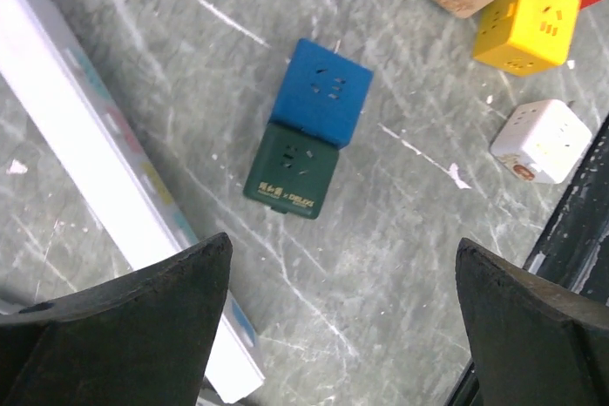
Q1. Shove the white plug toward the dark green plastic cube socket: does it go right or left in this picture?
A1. left

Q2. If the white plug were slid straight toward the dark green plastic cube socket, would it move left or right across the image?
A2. left

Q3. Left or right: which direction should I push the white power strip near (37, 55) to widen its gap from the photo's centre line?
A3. left

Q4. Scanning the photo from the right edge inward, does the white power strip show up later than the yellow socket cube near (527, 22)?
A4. yes

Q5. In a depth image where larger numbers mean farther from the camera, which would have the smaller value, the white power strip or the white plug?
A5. the white power strip

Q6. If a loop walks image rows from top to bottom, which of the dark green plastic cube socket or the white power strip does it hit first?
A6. the white power strip

